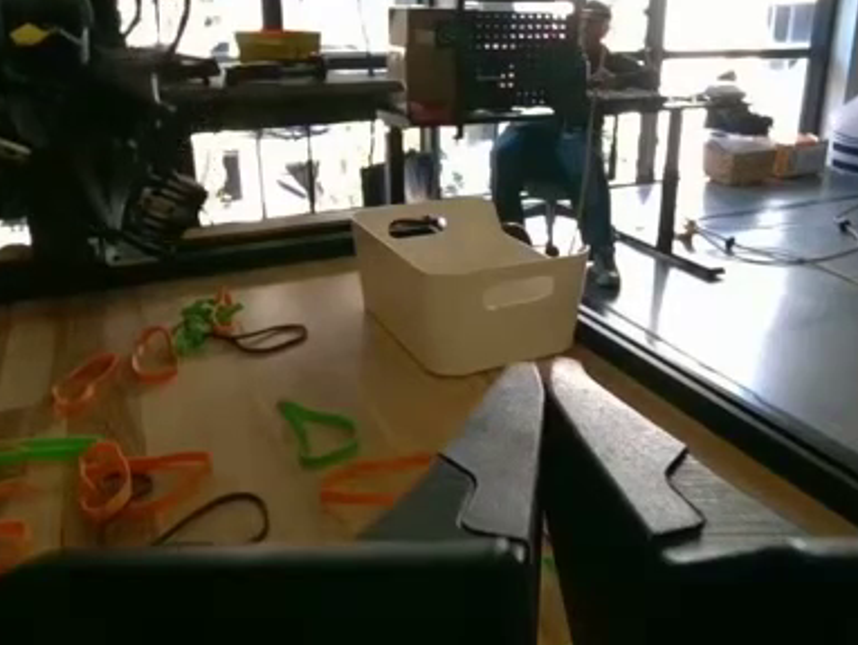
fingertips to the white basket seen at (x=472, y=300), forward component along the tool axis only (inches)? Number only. 14.4
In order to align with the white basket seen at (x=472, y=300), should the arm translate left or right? left
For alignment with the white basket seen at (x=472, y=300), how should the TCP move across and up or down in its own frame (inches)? 0.6 to the left; 5.5 down
